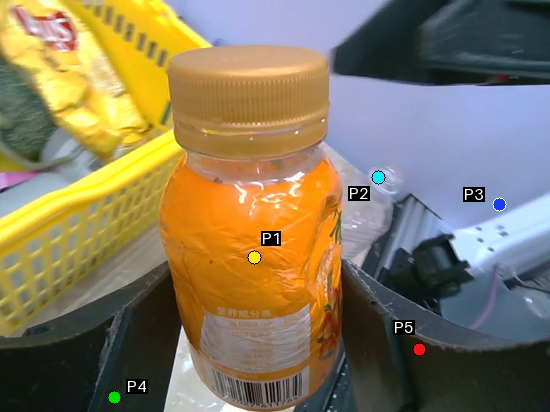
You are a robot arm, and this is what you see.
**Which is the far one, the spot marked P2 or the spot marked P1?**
spot marked P2

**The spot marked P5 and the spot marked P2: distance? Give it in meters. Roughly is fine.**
0.78

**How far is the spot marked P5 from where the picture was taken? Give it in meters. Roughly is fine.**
0.06

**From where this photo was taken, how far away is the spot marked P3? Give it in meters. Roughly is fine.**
0.73

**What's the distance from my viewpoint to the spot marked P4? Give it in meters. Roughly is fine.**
0.08

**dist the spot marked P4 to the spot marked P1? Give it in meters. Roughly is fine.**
0.05

